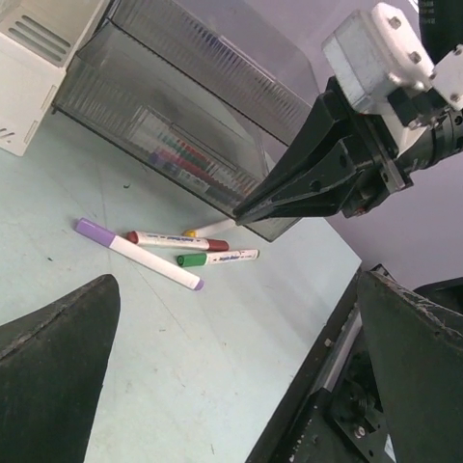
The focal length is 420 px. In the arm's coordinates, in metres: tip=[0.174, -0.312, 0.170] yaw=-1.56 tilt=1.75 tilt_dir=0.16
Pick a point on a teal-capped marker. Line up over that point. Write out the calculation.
Teal-capped marker: at (198, 259)
Spot straight below the gripper: (51, 452)
Gap right in the picture ≈ 0.068 m
Gap up in the picture ≈ 0.198 m
Picture right, in the arm's axes = (cos(yaw), sin(yaw)) = (cos(-1.56), sin(-1.56)) = (0.011, -1.000)
Picture up, in the arm's axes = (-sin(yaw), cos(yaw)) = (1.000, 0.011)
Move = gap right × picture right + gap up × picture up = 0.068 × (0.011, -1.000) + 0.198 × (1.000, 0.011) = (0.199, -0.066) m
Goal = tip + move = (0.174, -0.312) + (0.199, -0.066) = (0.373, -0.378) m
Length of the move = √(0.199² + (-0.066)²) = 0.210 m
Already lined up (within 0.02 m)? 0.210 ≥ 0.02, so no
